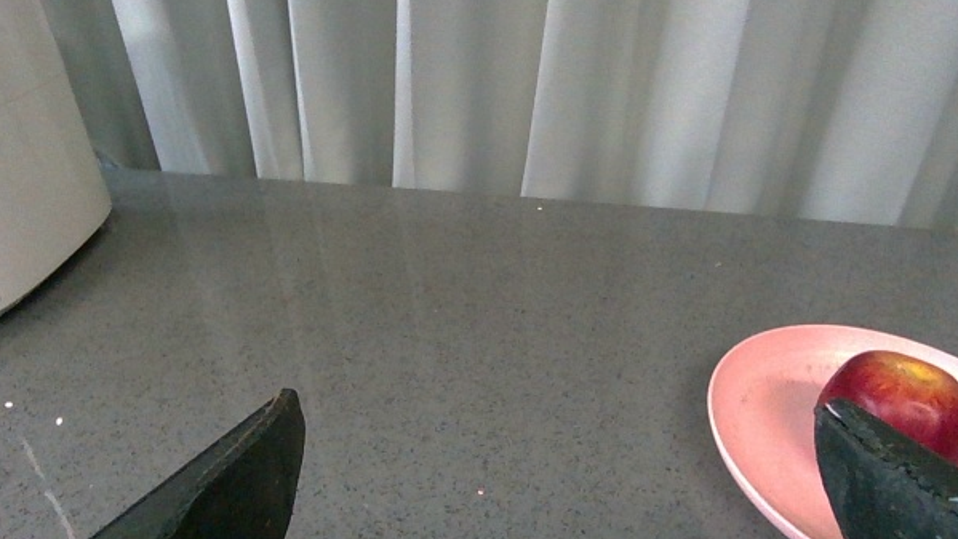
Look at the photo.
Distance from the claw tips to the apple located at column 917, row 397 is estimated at 34 cm.
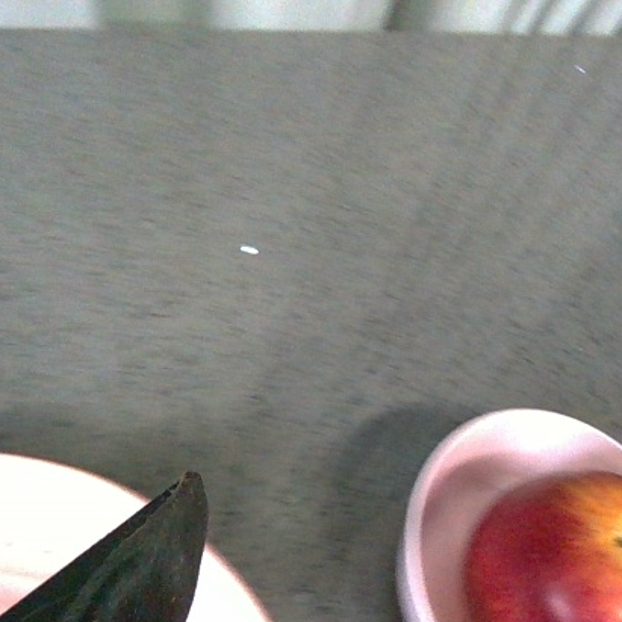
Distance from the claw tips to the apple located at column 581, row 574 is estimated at 11 cm.
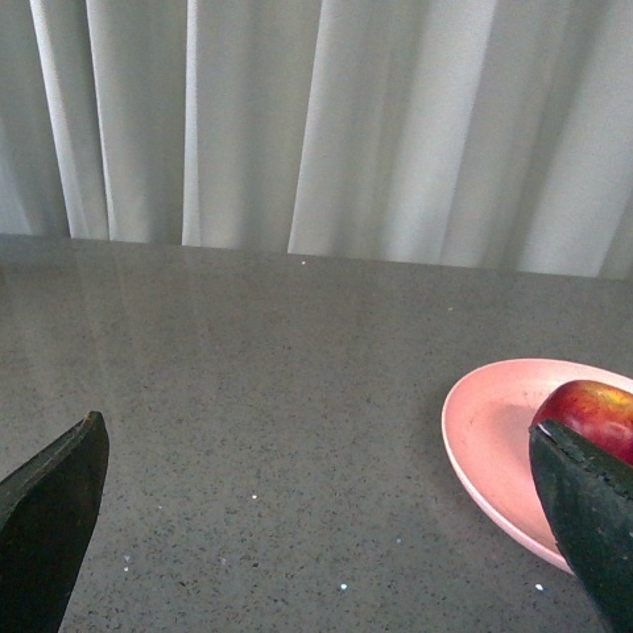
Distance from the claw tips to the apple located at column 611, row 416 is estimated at 35 cm.
